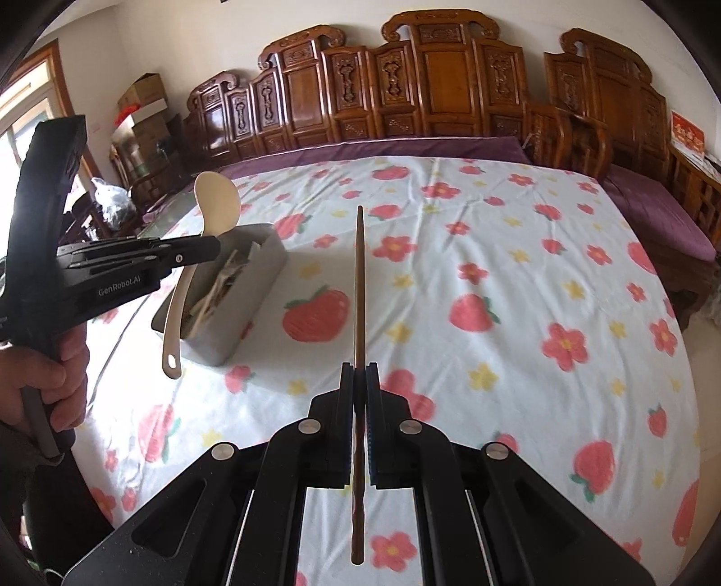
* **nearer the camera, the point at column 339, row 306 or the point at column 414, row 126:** the point at column 339, row 306
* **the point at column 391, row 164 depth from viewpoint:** 57 cm
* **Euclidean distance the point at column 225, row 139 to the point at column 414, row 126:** 119 cm
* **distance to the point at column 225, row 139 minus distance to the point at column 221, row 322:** 112 cm
